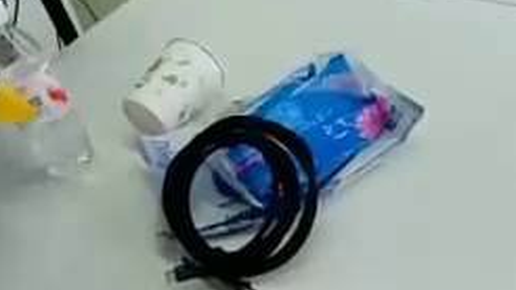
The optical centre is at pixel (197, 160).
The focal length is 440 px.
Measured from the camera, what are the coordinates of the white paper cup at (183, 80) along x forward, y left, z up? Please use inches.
(15.5, 1.1, 2.2)
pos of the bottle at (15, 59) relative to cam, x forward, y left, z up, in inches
(14.1, 6.9, 2.9)
